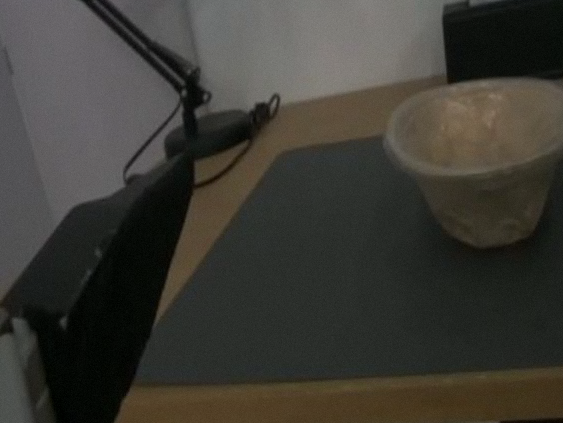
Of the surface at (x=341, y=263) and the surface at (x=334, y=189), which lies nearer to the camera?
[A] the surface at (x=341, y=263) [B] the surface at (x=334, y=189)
[A]
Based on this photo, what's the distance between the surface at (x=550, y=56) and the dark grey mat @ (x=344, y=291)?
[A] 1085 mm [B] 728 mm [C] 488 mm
[C]
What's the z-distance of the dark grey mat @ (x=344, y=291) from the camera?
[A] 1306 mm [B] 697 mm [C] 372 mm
[C]
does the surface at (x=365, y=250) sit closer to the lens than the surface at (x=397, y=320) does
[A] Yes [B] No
[B]
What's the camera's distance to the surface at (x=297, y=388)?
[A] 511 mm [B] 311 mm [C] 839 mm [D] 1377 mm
[B]
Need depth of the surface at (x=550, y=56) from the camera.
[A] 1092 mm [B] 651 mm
[B]
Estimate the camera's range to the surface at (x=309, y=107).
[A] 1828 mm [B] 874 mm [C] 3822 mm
[B]
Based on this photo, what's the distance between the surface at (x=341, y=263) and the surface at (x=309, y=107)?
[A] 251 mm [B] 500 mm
[B]
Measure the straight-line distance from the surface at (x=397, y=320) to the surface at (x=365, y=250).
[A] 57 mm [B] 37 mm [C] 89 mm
[C]
